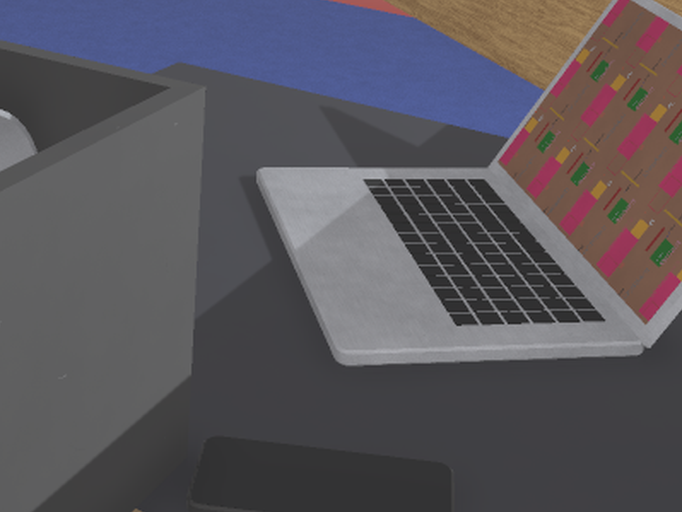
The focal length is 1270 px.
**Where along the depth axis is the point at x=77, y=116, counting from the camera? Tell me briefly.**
Roughly 649mm.

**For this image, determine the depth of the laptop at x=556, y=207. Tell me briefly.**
Estimated at 1038mm.

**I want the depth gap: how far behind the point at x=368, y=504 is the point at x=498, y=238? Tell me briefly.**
Estimated 329mm.

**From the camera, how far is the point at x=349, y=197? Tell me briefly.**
The depth is 1064mm.

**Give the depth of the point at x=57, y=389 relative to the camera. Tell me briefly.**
It's 564mm away.

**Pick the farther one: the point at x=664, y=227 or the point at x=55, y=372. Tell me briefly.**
It would be the point at x=664, y=227.

